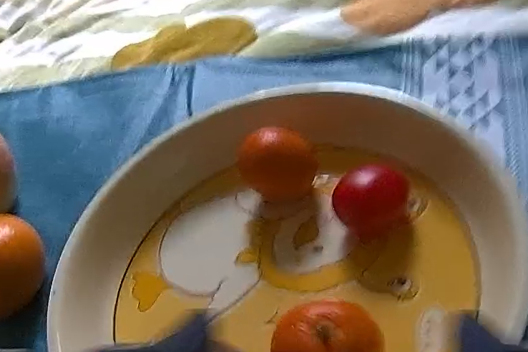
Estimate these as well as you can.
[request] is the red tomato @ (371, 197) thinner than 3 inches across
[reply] Yes.
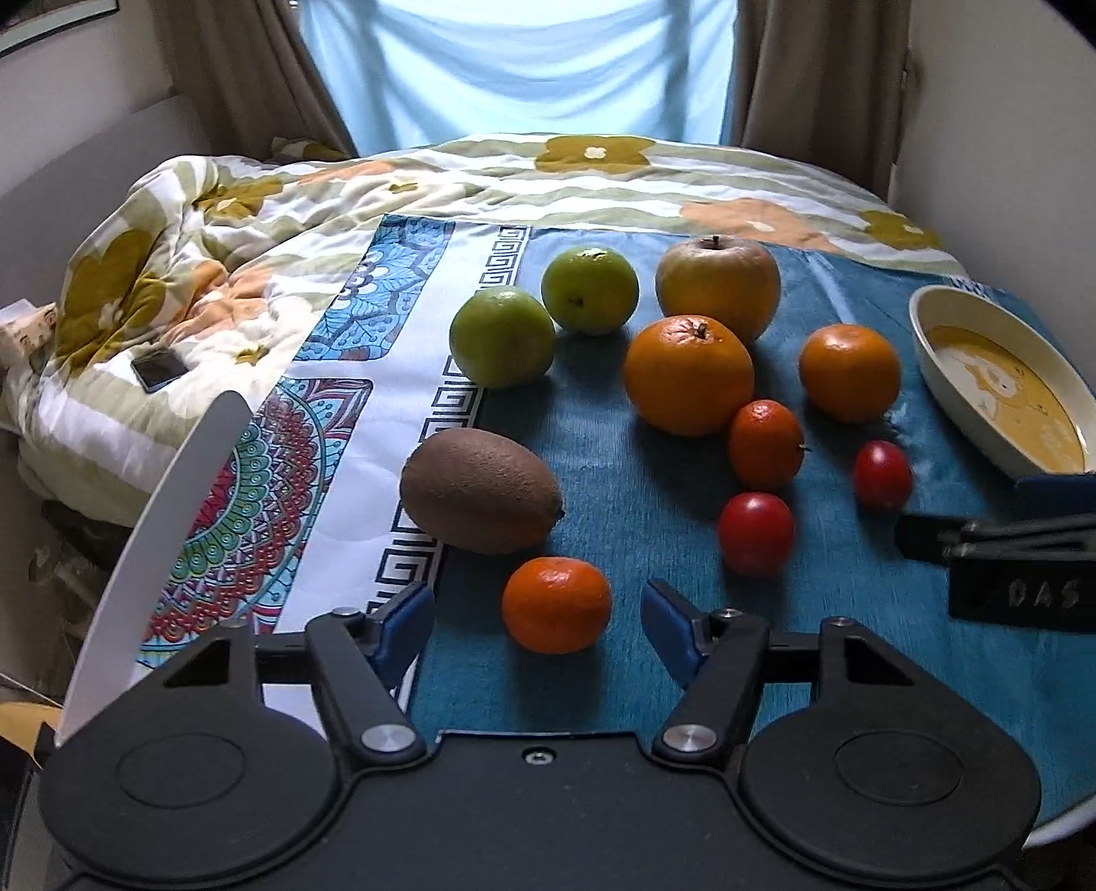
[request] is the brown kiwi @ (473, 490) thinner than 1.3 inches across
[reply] No.
